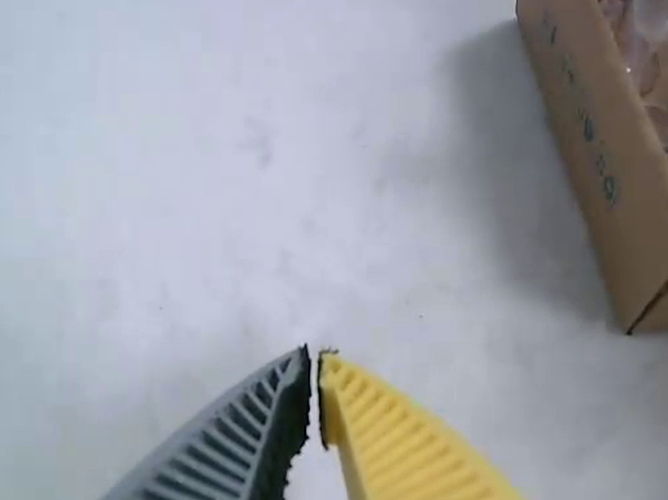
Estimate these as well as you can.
The distance between the lens and pixel (97, 216) is 9.0 inches.
The distance between the lens and pixel (121, 431) is 7.3 inches.
The distance between the lens and pixel (419, 18) is 10.4 inches.
The distance between the lens and pixel (292, 386) is 4.8 inches.
The distance between the lens and pixel (353, 179) is 9.0 inches.
